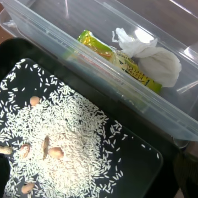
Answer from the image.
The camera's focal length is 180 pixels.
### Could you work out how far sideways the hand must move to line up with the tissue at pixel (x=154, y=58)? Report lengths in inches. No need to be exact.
3 inches right

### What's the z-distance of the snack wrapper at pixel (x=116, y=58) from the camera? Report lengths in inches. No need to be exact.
Approx. 10 inches

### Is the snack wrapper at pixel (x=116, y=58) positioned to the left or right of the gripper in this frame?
Right

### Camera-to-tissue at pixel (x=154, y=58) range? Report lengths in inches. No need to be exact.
Approx. 9 inches

